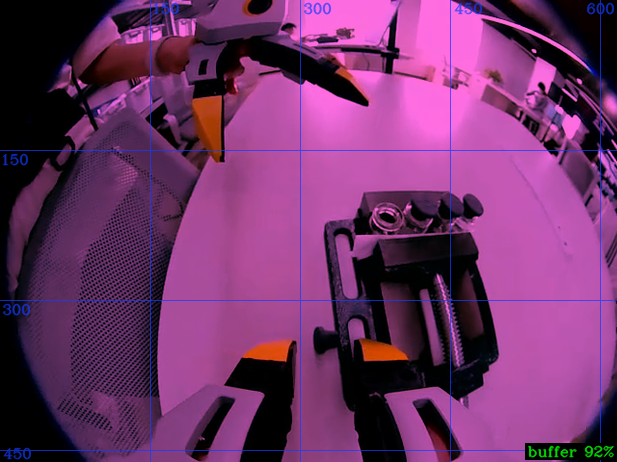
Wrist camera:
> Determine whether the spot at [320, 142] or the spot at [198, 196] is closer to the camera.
The spot at [198, 196]
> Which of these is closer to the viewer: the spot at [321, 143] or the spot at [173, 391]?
The spot at [173, 391]
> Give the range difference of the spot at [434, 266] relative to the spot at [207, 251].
Approx. -5.7 cm
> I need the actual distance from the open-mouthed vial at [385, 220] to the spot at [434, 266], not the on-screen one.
Approx. 4.6 cm
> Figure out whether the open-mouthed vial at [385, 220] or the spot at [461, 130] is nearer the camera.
The open-mouthed vial at [385, 220]
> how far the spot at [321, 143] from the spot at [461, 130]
Approx. 32.2 cm
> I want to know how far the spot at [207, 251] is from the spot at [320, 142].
Approx. 19.9 cm
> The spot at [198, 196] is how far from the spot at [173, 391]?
Approx. 21.6 cm
